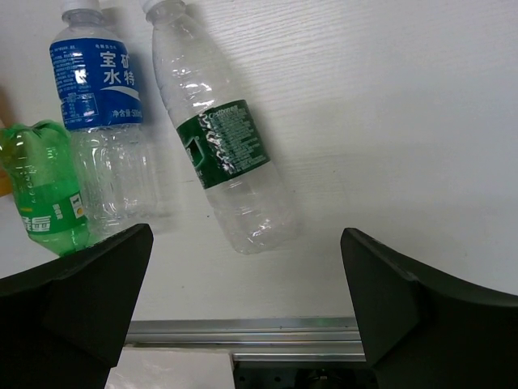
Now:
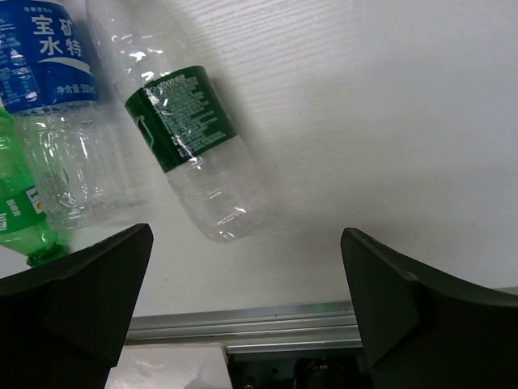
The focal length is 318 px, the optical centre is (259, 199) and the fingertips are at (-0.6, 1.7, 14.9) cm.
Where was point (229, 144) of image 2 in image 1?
[263, 168]
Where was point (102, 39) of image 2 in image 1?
[164, 72]
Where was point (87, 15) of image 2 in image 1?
[153, 52]
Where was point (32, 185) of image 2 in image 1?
[76, 193]
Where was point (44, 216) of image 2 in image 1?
[83, 221]
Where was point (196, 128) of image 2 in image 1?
[245, 150]
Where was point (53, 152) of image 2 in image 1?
[103, 166]
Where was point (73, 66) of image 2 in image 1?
[127, 94]
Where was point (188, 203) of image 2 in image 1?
[222, 217]
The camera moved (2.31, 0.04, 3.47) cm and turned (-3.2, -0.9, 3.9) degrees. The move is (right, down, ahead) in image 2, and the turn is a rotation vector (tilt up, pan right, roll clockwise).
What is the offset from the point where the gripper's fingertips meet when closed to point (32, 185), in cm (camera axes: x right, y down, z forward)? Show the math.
Same point in image 1: (76, 193)
Lens distortion: small
With the camera's turn undone = (76, 193) rotated by (3.2, 0.9, -3.9) degrees = (82, 188)
Parallax in x = 82 - 32 = 50 px
Pixels from centre = 82 - 259 = -177 px
Depth = (focal length × move right - pixels from centre × move ahead) / parallax = (318 × 2.31 - (-177) × 3.47) / 50 = (734.58 - (-614.19)) / 50 = 1348.77 / 50 = 27.0 cm
Right of the camera ≈ -19.5 cm
Down from the camera ≈ -1.2 cm
From the fingertips = (right, down, depth) - fingertips = (-19.5, -1.2, 27.0) - (-0.6, 1.7, 14.9) = (-18.9, -2.9, 12.1) cm
Would the fingertips close on that exact spot? no
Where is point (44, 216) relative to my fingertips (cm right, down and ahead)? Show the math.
Same point in image 1: (83, 221)
Lens distortion: small
With the camera's turn undone = (83, 221) rotated by (3.2, 0.9, -3.9) degrees = (91, 215)
Parallax in x = 91 - 44 = 47 px
Pixels from centre = 91 - 259 = -168 px
Depth = (focal length × move right - pixels from centre × move ahead) / parallax = (318 × 2.31 - (-168) × 3.47) / 47 = (734.58 - (-582.96)) / 47 = 1317.54 / 47 = 28.0 cm
Right of the camera ≈ -19.2 cm
Down from the camera ≈ 1.6 cm
From the fingertips = (right, down, depth) - fingertips = (-19.2, 1.6, 28.0) - (-0.6, 1.7, 14.9) = (-18.6, -0.1, 13.1) cm
Would the fingertips close on that exact spot? no
